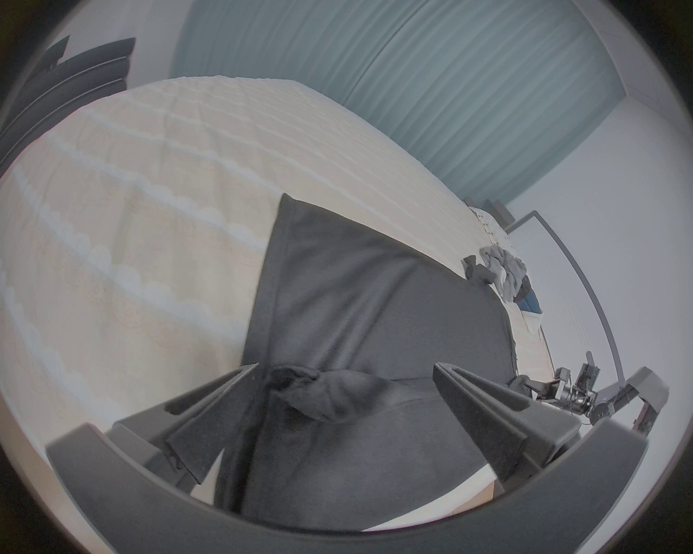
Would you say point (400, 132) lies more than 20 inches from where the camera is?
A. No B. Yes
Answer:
B
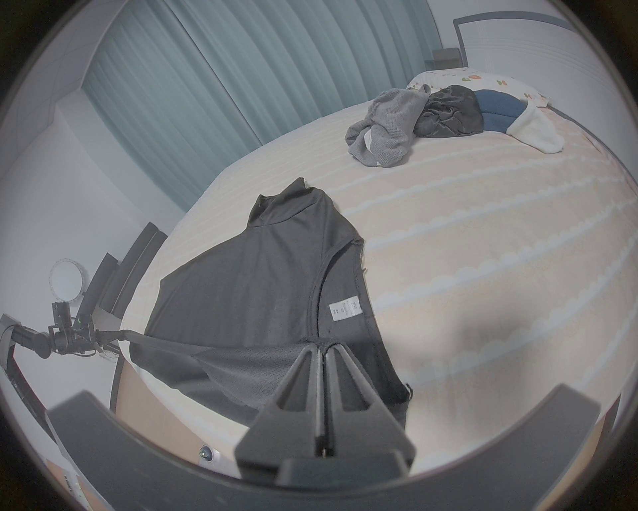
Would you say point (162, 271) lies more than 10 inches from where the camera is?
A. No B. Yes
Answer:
B
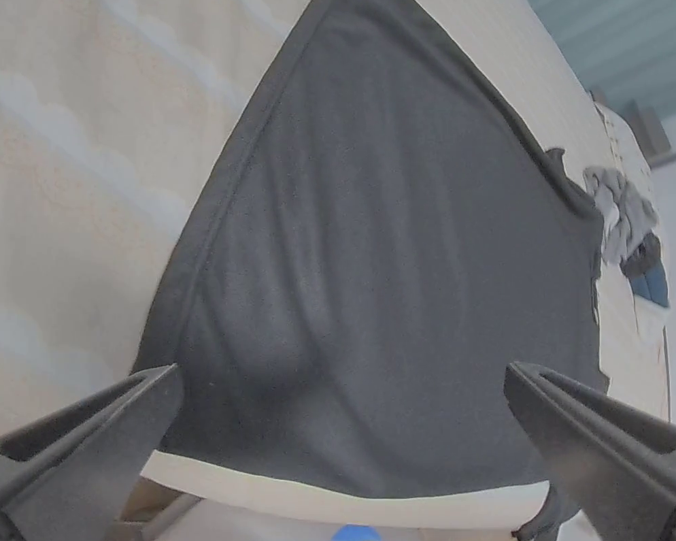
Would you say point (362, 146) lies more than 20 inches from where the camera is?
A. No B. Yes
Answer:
A
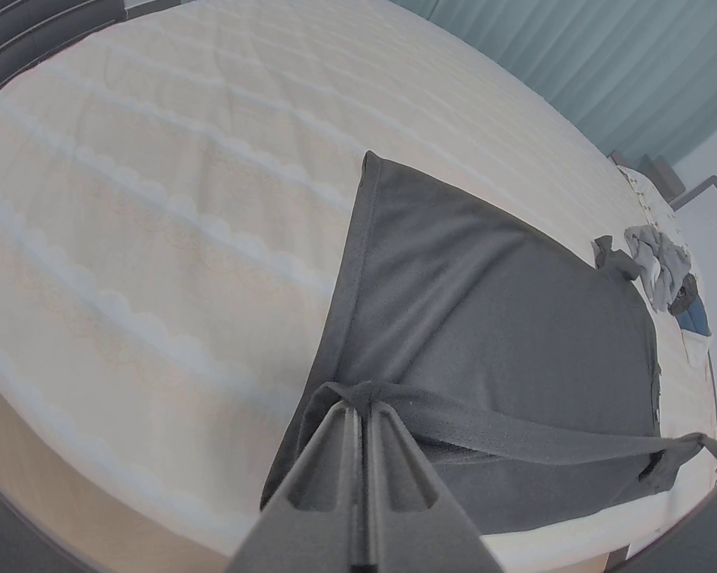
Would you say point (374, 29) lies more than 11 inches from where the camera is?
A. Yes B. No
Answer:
A
